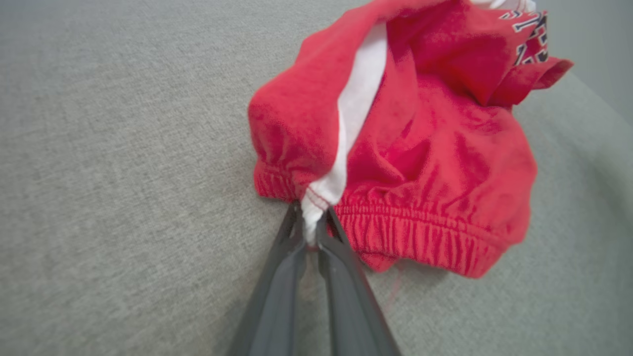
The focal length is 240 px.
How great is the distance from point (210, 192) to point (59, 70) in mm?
111

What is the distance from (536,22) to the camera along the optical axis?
143 mm

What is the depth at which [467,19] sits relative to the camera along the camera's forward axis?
0.138m

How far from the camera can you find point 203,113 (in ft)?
0.416

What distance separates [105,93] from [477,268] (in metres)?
0.189

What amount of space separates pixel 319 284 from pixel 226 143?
0.080 meters

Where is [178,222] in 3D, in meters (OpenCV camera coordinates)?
(-0.055, 0.013, 0.095)

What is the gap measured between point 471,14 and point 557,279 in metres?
0.169

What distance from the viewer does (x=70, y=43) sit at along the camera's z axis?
0.438ft

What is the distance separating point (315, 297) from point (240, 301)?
0.094ft

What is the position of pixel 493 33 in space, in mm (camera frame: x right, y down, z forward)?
(103, -90, 136)

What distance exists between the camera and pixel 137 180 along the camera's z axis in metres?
0.098

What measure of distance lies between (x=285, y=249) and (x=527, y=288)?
143 millimetres

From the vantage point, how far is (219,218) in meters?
0.100

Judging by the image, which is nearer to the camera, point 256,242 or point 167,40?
point 256,242

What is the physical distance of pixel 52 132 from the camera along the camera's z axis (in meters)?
0.099

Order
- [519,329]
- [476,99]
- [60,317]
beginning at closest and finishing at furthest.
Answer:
[60,317] < [519,329] < [476,99]

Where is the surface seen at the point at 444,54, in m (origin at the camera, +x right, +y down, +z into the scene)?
(0.080, -0.084, 0.149)

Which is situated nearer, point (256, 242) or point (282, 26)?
point (256, 242)

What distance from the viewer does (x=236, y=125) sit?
12.9cm

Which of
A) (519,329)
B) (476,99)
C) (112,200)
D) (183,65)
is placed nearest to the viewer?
(112,200)

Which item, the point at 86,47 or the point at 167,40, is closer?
the point at 86,47

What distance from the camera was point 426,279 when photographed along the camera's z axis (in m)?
0.114
